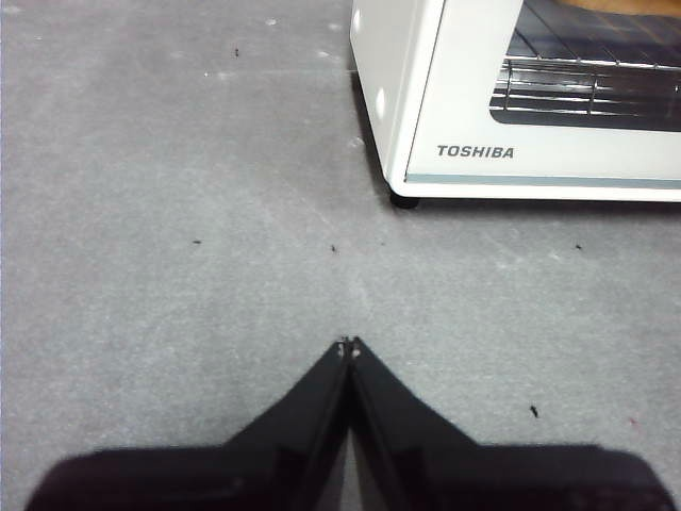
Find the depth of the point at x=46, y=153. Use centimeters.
29.8 centimeters
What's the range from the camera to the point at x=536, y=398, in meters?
0.209 meters
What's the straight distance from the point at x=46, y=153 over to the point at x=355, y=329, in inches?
8.8 inches
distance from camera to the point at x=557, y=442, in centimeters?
19.5 centimeters
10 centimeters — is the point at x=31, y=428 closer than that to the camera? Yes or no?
no
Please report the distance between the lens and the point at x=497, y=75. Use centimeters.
22.0 centimeters
